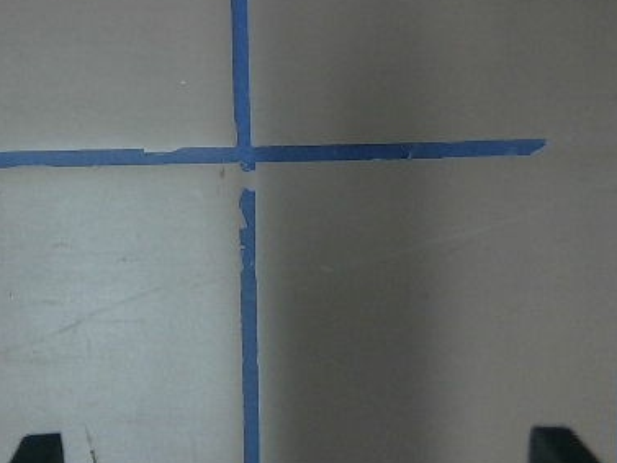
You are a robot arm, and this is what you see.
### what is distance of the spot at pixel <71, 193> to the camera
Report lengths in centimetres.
46.6 centimetres

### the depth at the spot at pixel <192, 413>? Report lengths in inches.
19.5 inches

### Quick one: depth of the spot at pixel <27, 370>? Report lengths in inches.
19.0 inches

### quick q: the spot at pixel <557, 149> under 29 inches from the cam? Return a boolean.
true

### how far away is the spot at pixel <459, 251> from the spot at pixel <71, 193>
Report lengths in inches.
9.7 inches

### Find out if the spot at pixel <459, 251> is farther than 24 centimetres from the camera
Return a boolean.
true

